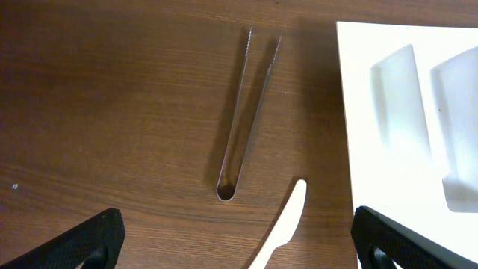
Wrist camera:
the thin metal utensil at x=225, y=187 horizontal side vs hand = left
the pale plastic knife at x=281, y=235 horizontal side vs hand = right
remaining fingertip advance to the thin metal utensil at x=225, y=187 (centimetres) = 15.9
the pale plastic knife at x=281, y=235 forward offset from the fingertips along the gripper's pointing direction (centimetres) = 12.5
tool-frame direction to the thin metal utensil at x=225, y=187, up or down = down
